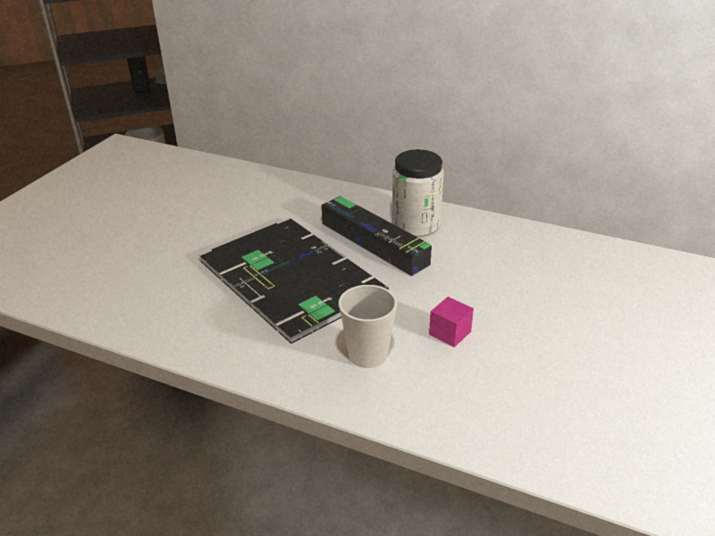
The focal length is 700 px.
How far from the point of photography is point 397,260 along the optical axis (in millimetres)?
1031

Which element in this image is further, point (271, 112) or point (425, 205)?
point (271, 112)

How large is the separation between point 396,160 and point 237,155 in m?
0.632

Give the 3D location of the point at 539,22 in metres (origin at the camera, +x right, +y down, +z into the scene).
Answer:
(0.303, -0.408, 1.164)

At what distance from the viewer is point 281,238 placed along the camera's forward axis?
3.563 ft

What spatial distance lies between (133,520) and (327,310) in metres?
0.853

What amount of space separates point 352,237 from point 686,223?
614mm

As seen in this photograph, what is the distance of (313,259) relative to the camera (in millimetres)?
1040

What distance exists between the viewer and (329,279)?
999mm

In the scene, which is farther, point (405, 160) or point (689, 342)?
point (405, 160)

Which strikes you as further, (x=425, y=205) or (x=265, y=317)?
(x=425, y=205)

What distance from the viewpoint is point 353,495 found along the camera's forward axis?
5.047ft

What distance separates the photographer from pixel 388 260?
1.047m

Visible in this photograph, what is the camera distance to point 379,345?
84.3cm

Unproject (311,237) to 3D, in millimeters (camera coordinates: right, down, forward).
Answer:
(-72, -48, 1089)

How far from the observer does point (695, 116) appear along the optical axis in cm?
114.2

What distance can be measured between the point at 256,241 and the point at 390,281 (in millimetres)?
222
